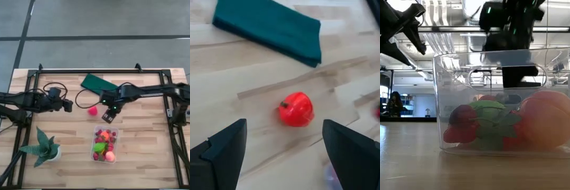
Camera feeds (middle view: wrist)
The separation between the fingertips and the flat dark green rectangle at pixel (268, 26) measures 28.0 cm.
